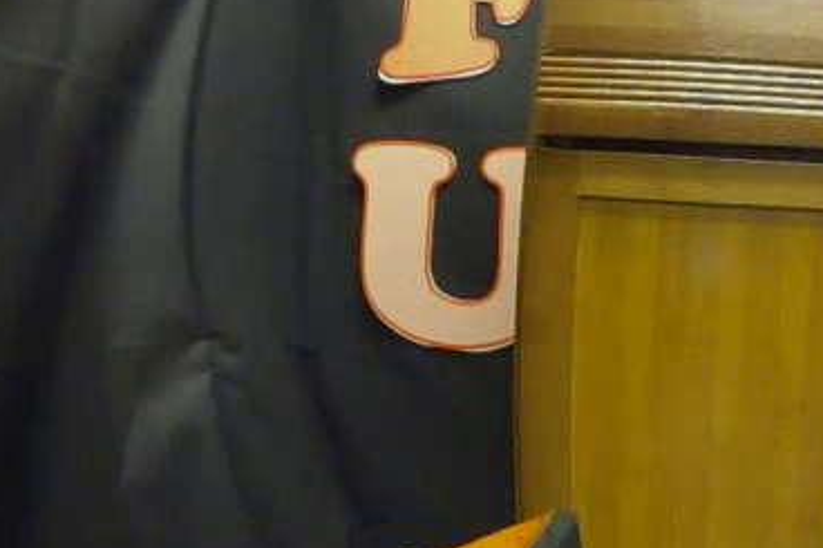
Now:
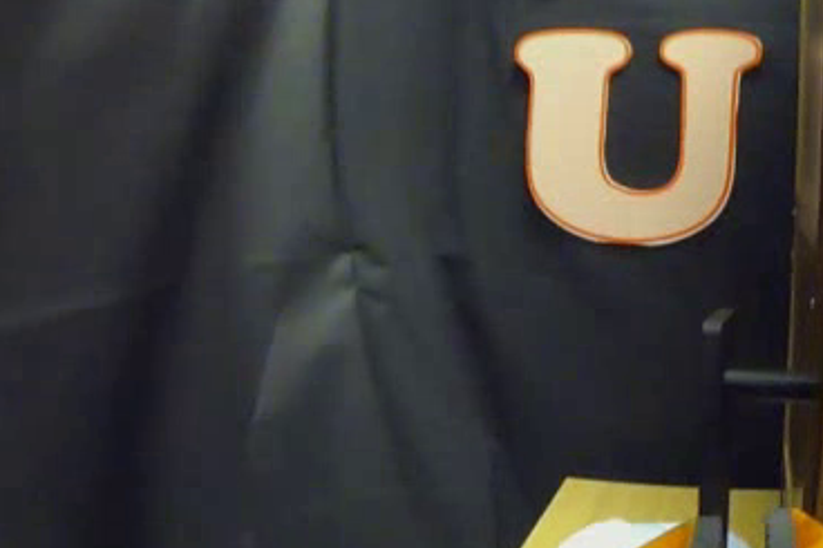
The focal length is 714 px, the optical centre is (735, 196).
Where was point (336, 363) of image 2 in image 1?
[194, 439]
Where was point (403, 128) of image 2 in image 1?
[254, 224]
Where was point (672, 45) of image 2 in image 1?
[492, 161]
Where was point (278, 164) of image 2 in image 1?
[139, 256]
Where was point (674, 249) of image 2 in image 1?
[494, 356]
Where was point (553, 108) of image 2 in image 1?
[384, 217]
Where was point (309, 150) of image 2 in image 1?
[167, 244]
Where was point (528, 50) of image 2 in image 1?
[364, 159]
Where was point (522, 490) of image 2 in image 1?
out of view
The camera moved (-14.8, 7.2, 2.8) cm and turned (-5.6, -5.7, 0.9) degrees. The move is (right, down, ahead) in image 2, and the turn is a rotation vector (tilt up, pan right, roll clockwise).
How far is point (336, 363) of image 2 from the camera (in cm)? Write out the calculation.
Match in image 1: (194, 439)
Lens distortion: too large to triangulate
Estimated depth ~ 77.1 cm
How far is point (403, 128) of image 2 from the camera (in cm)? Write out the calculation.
Match in image 1: (254, 224)
Lens distortion: too large to triangulate
Estimated depth ~ 88.7 cm
